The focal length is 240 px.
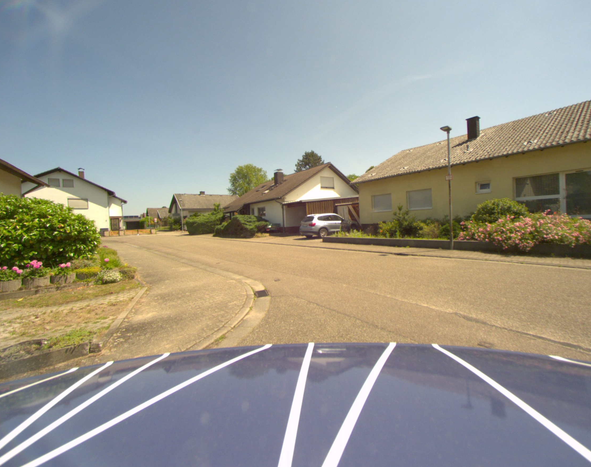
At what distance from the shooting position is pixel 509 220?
8.01m

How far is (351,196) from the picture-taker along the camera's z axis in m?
26.6

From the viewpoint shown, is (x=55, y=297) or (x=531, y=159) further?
(x=531, y=159)

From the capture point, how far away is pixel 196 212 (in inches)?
1737

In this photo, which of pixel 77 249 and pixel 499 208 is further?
pixel 499 208

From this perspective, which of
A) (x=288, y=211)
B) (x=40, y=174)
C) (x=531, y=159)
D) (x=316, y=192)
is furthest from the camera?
(x=40, y=174)

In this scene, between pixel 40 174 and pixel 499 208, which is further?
pixel 40 174

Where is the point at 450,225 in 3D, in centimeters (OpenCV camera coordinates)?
(697, -38, 1025)

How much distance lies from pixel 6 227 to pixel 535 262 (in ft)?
44.8

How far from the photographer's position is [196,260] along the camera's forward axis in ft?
36.4

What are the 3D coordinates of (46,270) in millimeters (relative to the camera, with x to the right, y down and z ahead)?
(-5846, 862, 6207)

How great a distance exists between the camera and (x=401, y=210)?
50.1ft

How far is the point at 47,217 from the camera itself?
6083mm

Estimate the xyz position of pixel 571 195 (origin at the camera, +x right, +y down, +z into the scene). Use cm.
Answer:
(1157, -160, 919)

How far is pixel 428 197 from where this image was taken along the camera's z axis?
13.9 meters

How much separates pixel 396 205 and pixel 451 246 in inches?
276

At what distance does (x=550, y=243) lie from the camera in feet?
22.5

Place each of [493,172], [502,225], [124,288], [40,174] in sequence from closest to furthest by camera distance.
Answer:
[124,288] < [502,225] < [493,172] < [40,174]

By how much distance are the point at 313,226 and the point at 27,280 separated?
12.5 m

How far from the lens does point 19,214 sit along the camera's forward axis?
6226 millimetres

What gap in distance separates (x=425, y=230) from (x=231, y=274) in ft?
30.3

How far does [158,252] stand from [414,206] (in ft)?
52.0

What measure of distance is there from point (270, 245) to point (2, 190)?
521 inches
